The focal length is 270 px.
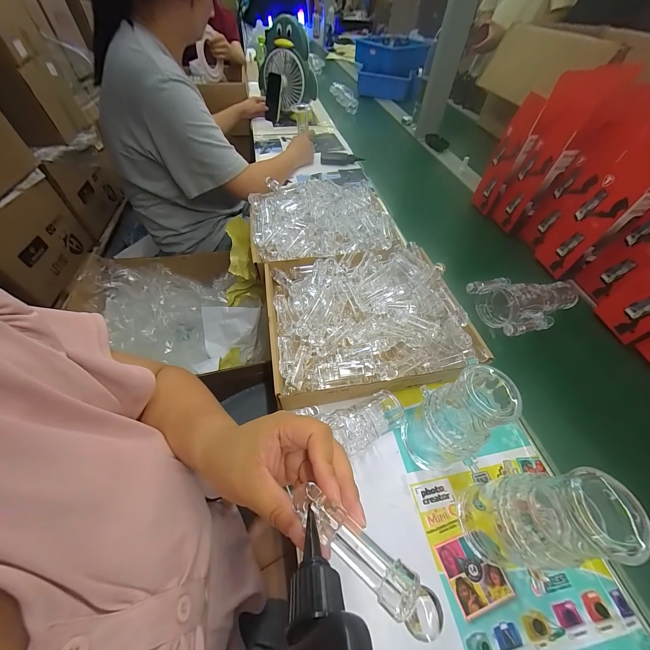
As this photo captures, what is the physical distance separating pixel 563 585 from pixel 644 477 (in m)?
0.328

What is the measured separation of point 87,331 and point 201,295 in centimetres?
52.5

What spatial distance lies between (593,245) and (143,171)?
1060 millimetres

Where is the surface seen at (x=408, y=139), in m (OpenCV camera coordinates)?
(0.356, -0.793, 1.176)

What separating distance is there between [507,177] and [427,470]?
714 mm

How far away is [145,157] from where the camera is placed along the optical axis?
2.276ft

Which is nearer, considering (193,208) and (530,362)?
(530,362)

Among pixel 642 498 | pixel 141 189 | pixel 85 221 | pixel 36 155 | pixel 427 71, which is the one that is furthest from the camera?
pixel 85 221

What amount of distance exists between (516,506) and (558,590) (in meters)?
0.146

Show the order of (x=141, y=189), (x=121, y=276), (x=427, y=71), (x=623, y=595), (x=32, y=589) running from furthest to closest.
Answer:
(x=427, y=71) → (x=141, y=189) → (x=121, y=276) → (x=623, y=595) → (x=32, y=589)

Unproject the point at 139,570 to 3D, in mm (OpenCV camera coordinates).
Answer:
(-136, 180, 201)

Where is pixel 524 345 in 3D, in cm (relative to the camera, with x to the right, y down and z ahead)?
(42.6, 4.4, 58.6)

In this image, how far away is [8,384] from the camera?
0.176 meters

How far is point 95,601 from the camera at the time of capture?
175 mm

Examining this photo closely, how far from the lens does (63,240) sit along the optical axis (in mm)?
1450

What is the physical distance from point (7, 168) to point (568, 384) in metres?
2.150

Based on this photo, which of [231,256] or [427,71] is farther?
[427,71]

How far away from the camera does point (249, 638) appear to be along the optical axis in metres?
0.356

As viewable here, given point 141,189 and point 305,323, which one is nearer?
point 305,323

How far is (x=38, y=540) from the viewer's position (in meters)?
0.164

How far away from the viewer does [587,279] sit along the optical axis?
0.570 metres

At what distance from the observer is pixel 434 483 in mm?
350

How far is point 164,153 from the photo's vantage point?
0.665 meters
